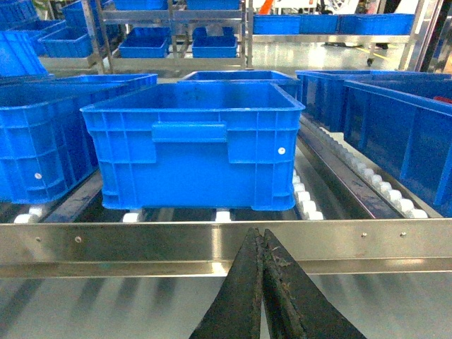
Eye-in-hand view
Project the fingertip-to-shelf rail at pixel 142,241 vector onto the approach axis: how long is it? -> Roughly 8.6 in.
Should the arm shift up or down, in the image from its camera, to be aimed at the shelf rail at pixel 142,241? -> Down.
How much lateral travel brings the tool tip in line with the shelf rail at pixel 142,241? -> Left by 5.4 in.
